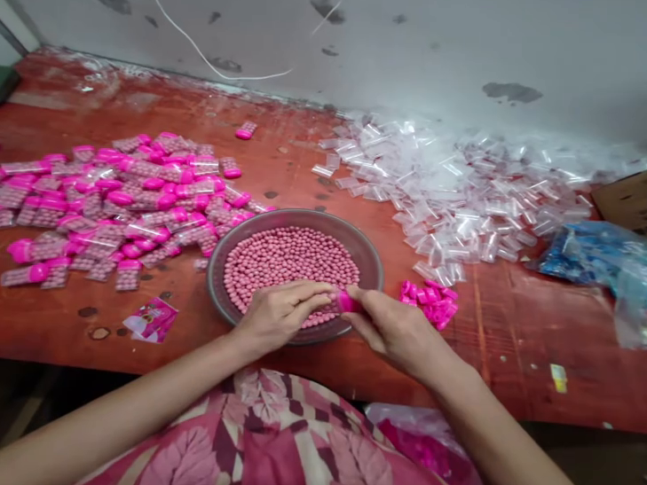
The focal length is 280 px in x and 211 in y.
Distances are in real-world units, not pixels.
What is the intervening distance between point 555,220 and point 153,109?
1.159m

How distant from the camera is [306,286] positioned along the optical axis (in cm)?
31.2

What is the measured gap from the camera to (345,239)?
22.15 inches

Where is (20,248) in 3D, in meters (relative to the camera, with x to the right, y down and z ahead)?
(-0.532, 0.014, 0.468)

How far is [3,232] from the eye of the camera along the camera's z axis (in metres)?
0.500

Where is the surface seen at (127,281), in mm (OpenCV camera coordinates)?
(-360, 94, 512)

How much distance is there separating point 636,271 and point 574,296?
0.188 m

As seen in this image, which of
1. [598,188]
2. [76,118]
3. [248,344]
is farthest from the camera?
[598,188]

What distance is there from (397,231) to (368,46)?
58.8 centimetres

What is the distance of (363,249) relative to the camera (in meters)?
0.534

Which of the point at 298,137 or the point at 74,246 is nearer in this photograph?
the point at 74,246

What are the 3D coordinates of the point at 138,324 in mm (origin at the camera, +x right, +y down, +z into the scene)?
(-324, 188, 503)

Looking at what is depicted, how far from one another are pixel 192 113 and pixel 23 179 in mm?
410

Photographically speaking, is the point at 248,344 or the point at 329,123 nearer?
the point at 248,344

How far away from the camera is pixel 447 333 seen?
62.2 centimetres

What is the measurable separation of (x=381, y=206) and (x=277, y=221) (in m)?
0.280

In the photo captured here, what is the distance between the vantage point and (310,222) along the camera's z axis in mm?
557

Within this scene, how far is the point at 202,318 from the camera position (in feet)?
1.772

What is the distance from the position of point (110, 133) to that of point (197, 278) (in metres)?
0.525

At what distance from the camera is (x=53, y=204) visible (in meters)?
0.496

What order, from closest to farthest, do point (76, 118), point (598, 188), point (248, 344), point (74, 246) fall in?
1. point (248, 344)
2. point (74, 246)
3. point (76, 118)
4. point (598, 188)

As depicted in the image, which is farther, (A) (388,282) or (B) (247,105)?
(B) (247,105)

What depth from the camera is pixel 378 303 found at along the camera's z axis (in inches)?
11.14
